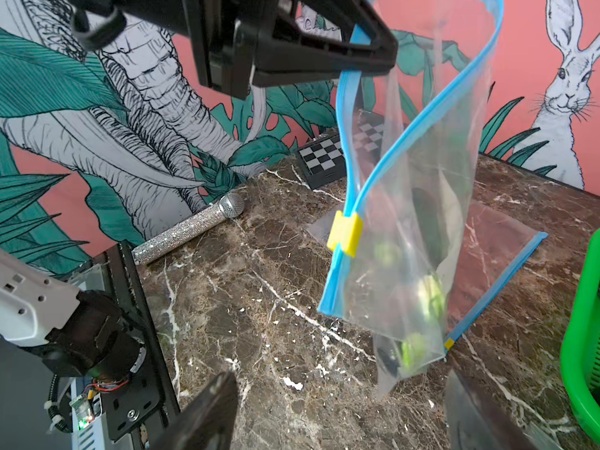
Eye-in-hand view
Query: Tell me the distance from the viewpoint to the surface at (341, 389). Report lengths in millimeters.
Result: It's roughly 370 mm from the lens.
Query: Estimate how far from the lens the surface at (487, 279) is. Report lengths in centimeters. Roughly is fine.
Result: 40 cm or so.
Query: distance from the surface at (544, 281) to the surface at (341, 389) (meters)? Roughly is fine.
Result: Close to 0.33 m.
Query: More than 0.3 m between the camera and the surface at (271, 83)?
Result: No
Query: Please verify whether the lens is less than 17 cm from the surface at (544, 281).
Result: No
